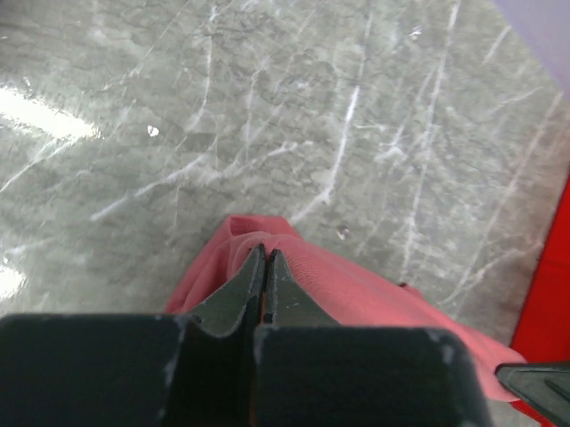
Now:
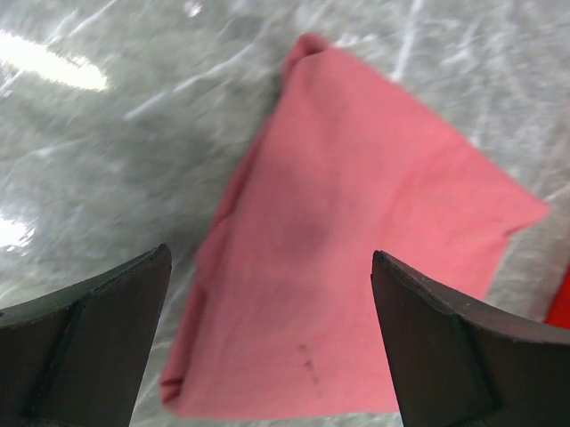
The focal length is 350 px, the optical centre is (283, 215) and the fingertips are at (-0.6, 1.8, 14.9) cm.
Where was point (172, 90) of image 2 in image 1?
[132, 195]
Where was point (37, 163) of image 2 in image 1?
[11, 259]
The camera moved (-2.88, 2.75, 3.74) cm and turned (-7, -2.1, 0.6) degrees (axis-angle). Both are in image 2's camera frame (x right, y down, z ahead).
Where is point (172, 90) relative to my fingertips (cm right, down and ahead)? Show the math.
Same point in image 1: (132, 195)
Lens distortion: small
Without the rotation = (132, 195) rotated by (7, 2.1, -0.6) degrees = (145, 154)
Disparity in y = 154 - 90 = 64 px
Pixels from centre = 154 - 215 = -61 px
Depth = (focal length * move down - pixels from centre * move ahead) / disparity = (350 * 2.75 - (-61) * 3.74) / 64 = (962.5 - (-228.14)) / 64 = 1190.64 / 64 = 18.6 cm
Right of the camera = (x - centre x) * depth / focal length = (172 - 283) * 18.6 / 350 = -5.9 cm
Down from the camera = (y - centre y) * depth / focal length = (90 - 215) * 18.6 / 350 = -6.6 cm
Offset = (right, down, depth) - fingertips = (-5.9, -6.6, 18.6) - (-0.6, 1.8, 14.9) = (-5.3, -8.4, 3.7) cm
Would closing now pinch that exact spot? no
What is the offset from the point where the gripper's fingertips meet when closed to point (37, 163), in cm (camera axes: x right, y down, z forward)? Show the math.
Same point in image 1: (11, 259)
Lens distortion: small
Without the rotation = (11, 259) rotated by (7, 2.1, -0.6) degrees = (33, 218)
Disparity in y = 218 - 163 = 55 px
Pixels from centre = 218 - 215 = 3 px
Depth = (focal length * move down - pixels from centre * move ahead) / disparity = (350 * 2.75 - 3 * 3.74) / 55 = (962.5 - 11.22) / 55 = 951.28 / 55 = 17.3 cm
Right of the camera = (x - centre x) * depth / focal length = (37 - 283) * 17.3 / 350 = -12.2 cm
Down from the camera = (y - centre y) * depth / focal length = (163 - 215) * 17.3 / 350 = -2.6 cm
Offset = (right, down, depth) - fingertips = (-12.2, -2.6, 17.3) - (-0.6, 1.8, 14.9) = (-11.6, -4.4, 2.4) cm
Would closing now pinch that exact spot? no
